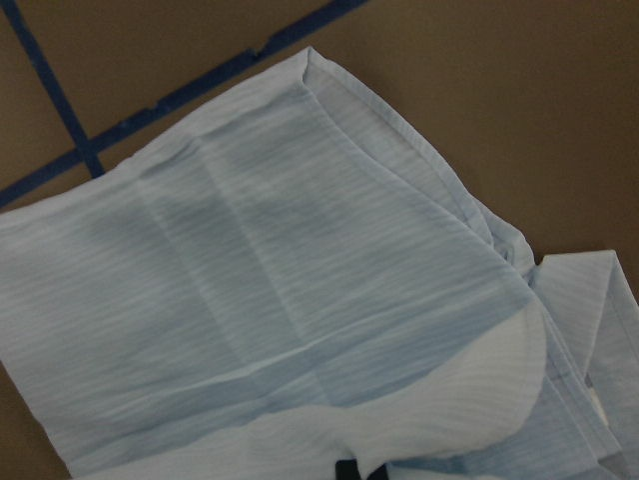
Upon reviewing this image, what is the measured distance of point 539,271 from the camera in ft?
0.843

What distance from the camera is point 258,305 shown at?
0.276 m

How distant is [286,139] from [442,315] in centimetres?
13.3

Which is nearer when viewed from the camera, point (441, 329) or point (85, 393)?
point (441, 329)

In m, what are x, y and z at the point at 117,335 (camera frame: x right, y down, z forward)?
(-0.126, 0.060, 0.285)

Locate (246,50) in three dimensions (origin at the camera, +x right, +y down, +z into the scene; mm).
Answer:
(-42, -106, 261)

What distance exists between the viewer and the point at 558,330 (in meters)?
0.254

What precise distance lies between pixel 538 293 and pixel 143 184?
9.22 inches

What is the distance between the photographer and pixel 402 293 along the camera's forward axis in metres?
0.263

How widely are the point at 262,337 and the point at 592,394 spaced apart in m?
0.190

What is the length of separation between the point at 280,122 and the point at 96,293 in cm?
15.5

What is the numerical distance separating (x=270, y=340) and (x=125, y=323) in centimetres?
9.0

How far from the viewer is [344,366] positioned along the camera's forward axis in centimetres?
27.4

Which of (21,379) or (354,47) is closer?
(354,47)

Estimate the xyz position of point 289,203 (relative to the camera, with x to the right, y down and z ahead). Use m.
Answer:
(-0.018, -0.020, 0.263)

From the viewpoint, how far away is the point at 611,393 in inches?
10.07

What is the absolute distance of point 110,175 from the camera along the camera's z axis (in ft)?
0.910

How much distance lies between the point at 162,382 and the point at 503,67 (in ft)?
0.890

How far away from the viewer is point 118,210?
10.88 inches

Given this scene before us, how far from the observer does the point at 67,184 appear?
285 mm
